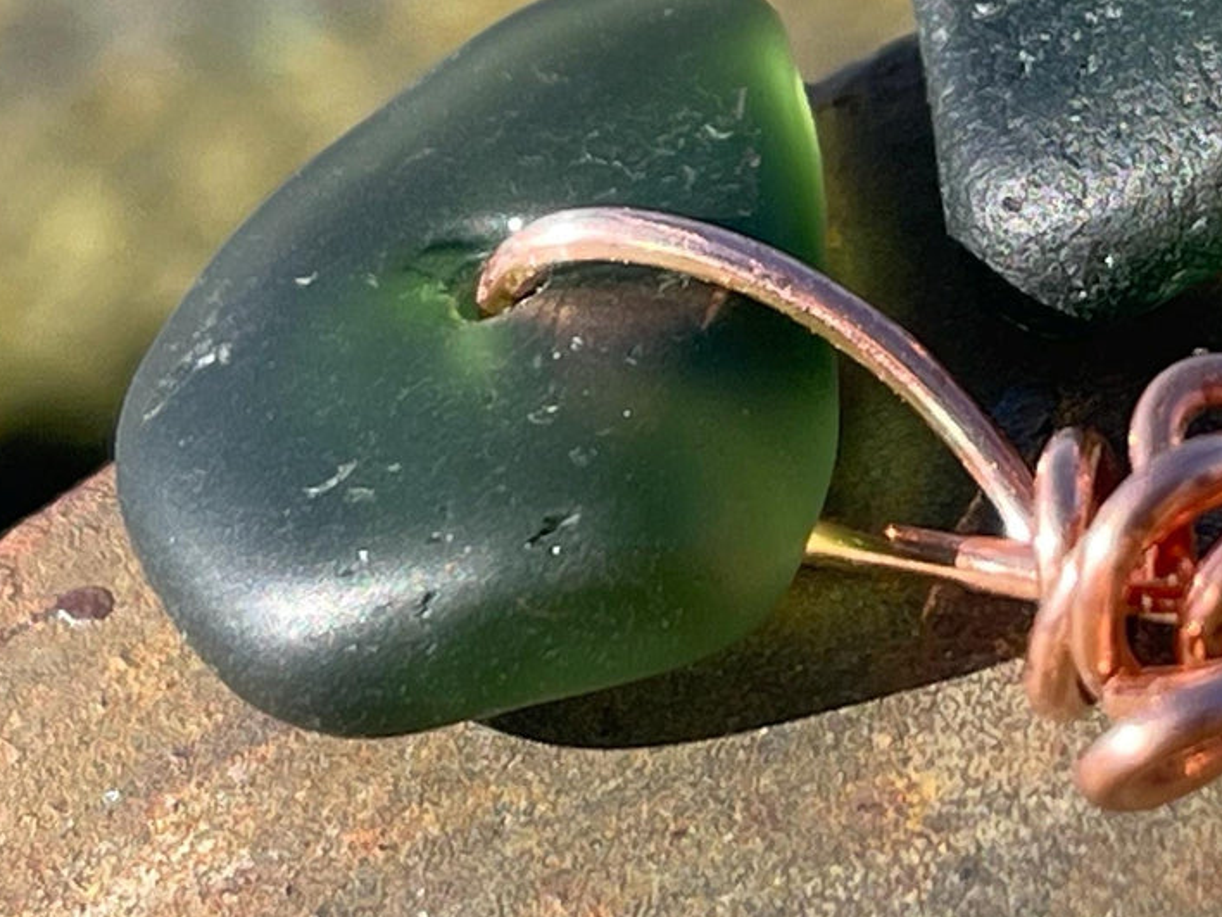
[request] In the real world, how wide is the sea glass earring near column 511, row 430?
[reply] around 1.4 centimeters
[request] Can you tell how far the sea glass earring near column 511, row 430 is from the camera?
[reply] around 6.0 centimeters
